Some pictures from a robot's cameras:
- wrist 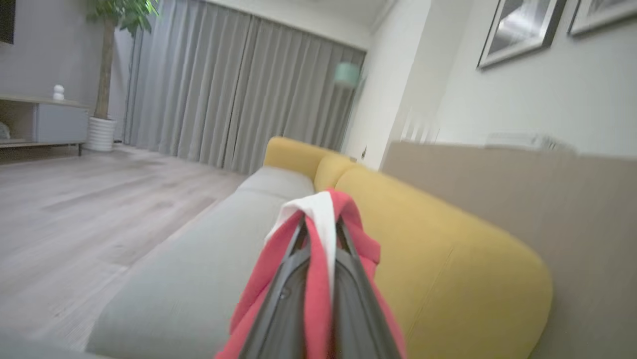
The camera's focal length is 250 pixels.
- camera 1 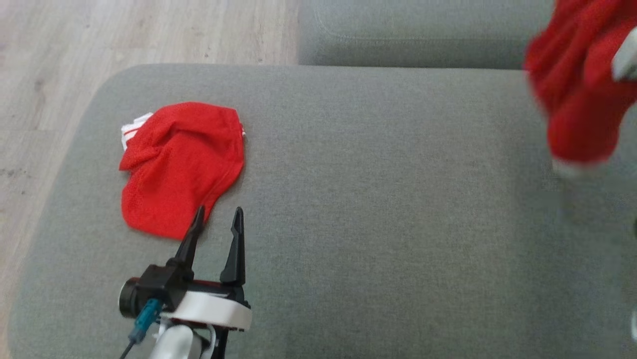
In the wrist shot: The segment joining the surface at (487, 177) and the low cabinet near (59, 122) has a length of 3.11 m.
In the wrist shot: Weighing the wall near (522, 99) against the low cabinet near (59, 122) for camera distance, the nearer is the wall.
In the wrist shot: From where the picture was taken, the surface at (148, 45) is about 3.10 m away.
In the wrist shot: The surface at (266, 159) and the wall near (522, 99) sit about 2.31 m from each other.
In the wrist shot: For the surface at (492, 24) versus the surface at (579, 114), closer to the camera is the surface at (579, 114).
